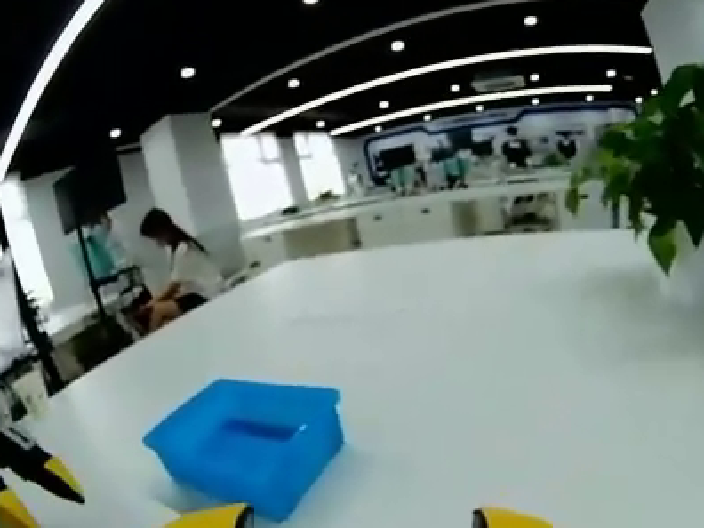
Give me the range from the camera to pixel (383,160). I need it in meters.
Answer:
5.74 m
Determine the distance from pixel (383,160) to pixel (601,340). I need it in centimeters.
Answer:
563 cm
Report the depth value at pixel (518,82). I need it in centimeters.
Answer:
454 cm
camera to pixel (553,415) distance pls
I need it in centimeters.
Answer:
28 cm
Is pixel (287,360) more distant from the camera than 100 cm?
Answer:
no
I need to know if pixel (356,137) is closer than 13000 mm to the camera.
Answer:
yes
